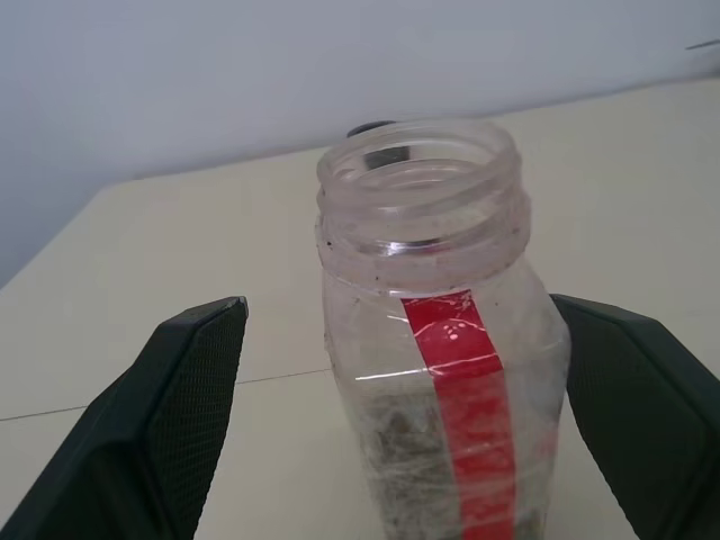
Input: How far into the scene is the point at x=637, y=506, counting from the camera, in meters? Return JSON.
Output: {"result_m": 0.071}
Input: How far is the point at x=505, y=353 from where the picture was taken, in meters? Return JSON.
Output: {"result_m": 0.085}
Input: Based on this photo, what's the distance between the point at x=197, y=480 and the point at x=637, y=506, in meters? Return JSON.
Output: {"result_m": 0.070}
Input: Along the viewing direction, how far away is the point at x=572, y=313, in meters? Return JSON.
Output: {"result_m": 0.085}
